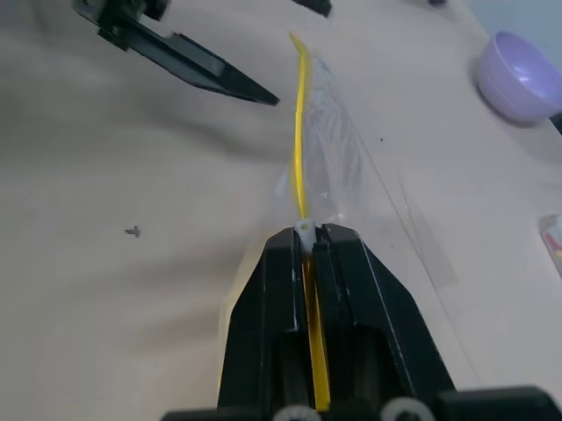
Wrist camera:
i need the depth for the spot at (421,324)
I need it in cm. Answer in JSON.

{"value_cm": 6.2}

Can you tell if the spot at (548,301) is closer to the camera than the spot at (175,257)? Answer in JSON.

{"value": false}

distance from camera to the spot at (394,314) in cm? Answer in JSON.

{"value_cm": 6.3}

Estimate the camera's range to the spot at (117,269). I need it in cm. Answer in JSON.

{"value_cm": 18.7}

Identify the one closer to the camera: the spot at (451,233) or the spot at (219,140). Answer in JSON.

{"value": "spot at (219,140)"}

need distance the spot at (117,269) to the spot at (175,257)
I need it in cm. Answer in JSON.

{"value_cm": 3.2}

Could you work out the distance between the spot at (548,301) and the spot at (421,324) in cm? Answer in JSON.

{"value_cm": 37.3}

